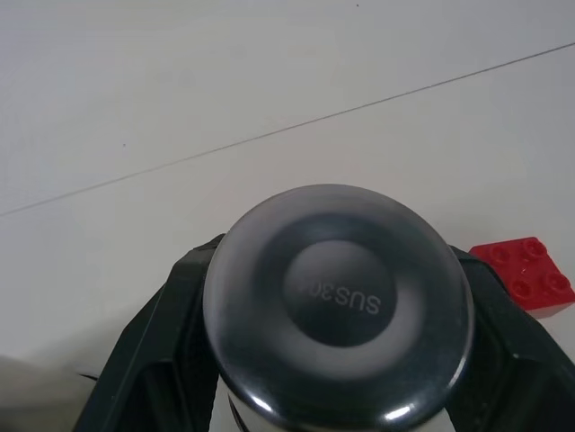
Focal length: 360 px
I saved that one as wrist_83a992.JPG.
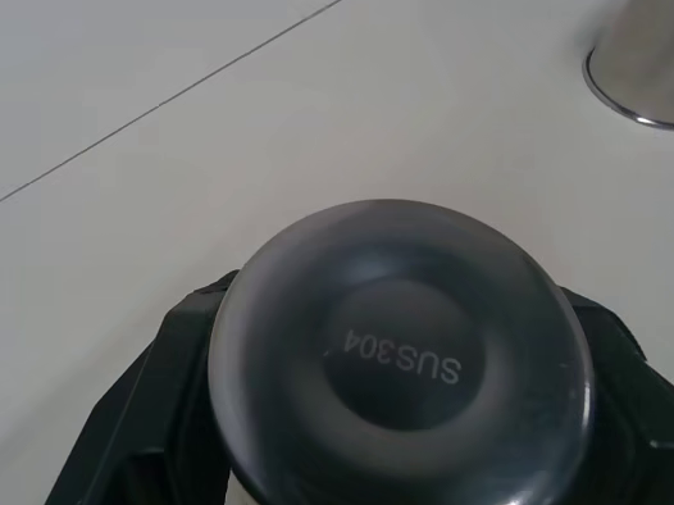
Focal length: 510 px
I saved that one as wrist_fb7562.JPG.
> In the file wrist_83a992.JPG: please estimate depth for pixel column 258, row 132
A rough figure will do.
Approx. 23 centimeters
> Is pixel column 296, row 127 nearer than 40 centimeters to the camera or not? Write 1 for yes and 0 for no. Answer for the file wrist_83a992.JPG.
1
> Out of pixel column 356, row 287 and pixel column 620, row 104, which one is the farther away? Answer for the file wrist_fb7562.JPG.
Pixel column 620, row 104
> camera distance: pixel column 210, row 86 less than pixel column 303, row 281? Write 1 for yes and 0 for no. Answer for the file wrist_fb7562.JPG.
0
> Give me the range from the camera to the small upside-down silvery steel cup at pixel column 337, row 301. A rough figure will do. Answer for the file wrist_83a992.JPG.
Approx. 6 centimeters
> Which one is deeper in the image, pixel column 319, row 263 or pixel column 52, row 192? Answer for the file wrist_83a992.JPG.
Pixel column 52, row 192
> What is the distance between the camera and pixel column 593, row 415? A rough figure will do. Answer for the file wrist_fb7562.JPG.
Approx. 6 centimeters
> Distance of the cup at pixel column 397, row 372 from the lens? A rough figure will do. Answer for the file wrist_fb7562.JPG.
Approx. 6 centimeters
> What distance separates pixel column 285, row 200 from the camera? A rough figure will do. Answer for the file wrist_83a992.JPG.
Approx. 7 centimeters
